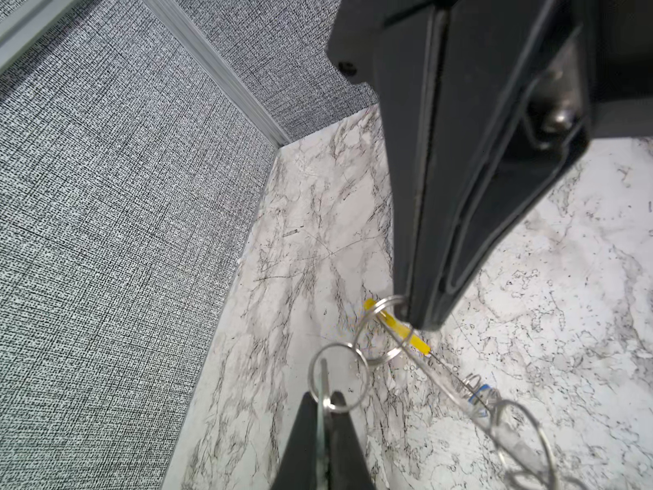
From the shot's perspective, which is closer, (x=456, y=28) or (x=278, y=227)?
(x=456, y=28)

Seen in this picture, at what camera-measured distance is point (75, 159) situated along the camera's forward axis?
0.462m

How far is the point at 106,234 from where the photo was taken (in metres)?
0.487

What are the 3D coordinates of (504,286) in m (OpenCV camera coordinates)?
(0.200, 0.044, 0.313)

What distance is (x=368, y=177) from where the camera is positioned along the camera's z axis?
1.719 feet

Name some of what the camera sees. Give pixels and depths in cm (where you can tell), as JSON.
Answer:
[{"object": "blue-headed key", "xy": [483, 391], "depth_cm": 27.7}, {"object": "yellow sleeve", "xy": [419, 343]}]

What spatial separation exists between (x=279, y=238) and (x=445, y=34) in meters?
0.546

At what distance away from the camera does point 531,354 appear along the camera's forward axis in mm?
272

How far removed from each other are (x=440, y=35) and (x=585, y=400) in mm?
311

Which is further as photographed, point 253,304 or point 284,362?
point 253,304

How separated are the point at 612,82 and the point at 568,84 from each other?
15 mm

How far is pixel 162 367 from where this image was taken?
53.0cm

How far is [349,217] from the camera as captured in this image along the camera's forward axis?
0.503 meters

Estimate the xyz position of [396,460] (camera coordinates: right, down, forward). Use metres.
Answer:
(0.075, 0.218, 0.292)

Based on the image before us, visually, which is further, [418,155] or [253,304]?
[253,304]

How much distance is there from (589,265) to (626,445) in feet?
0.480

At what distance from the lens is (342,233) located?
49.5 cm

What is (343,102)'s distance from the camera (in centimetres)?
71.5
